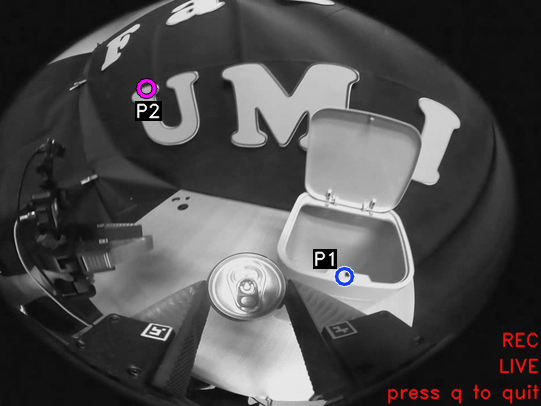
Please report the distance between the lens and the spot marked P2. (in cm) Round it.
40
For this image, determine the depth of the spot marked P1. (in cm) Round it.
18
